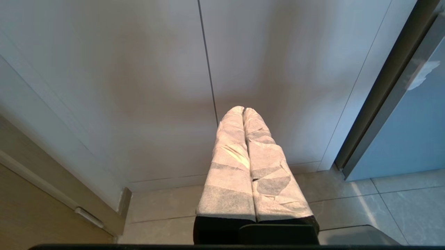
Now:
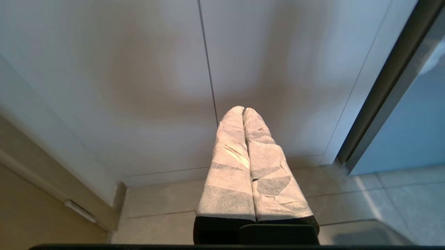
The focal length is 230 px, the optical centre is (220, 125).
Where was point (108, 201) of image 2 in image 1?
[114, 206]
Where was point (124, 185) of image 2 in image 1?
[129, 191]
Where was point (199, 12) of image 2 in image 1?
[202, 35]
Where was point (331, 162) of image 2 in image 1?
[328, 168]
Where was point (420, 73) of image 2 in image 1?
[409, 88]
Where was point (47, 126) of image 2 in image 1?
[59, 138]
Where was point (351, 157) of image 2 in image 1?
[348, 162]
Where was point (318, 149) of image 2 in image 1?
[316, 156]
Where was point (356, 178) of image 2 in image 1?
[352, 184]
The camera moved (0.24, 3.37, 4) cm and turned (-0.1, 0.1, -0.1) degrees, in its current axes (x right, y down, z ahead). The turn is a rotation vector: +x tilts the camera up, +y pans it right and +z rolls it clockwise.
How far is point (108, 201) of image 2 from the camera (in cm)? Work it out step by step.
Same point in image 1: (114, 206)
Lens distortion: small
Without the rotation = (114, 206) rotated by (0.1, -0.1, 0.1) degrees = (113, 205)
Parallax in x = 113 - 108 = 5 px, too small to triangulate
Depth by eye: about 88.2 cm
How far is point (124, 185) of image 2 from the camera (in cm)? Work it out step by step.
Same point in image 1: (129, 191)
Lens distortion: small
Without the rotation = (129, 191) rotated by (0.1, -0.1, 0.1) degrees = (128, 190)
Parallax in y = 190 - 185 = 5 px, too small to triangulate
Depth by eye: about 103.5 cm
